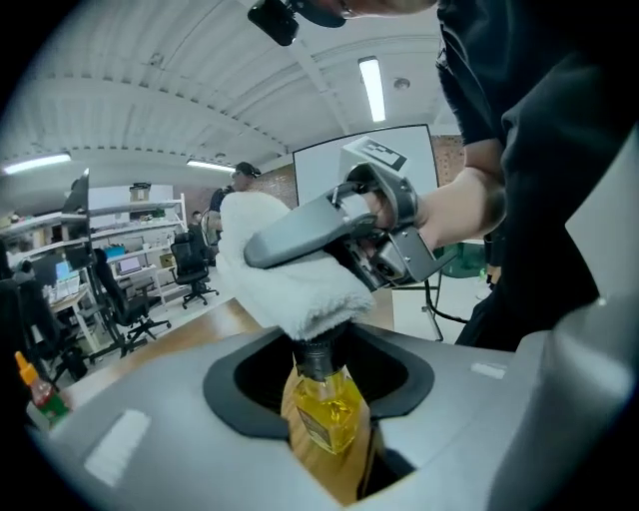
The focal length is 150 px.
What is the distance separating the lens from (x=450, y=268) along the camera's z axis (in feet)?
6.434

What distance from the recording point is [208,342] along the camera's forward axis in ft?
1.015

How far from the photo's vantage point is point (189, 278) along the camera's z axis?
183.3cm

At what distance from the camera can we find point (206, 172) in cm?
307.2

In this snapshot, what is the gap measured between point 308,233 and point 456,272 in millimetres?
2838

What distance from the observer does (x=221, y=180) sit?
12.229 feet

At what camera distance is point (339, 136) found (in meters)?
2.792

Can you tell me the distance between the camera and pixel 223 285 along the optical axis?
2705 millimetres

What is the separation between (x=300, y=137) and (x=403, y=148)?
8.579 feet

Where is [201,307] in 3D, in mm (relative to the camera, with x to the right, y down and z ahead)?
(-1763, 815, 1843)

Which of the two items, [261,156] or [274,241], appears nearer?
[274,241]

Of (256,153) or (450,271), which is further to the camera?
(256,153)

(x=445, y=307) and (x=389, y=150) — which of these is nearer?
(x=389, y=150)

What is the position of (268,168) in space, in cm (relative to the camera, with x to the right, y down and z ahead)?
(-132.7, -221.4, 349.3)

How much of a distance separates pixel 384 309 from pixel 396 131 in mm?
1392

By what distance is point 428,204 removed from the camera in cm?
13.7

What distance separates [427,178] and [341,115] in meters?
2.071
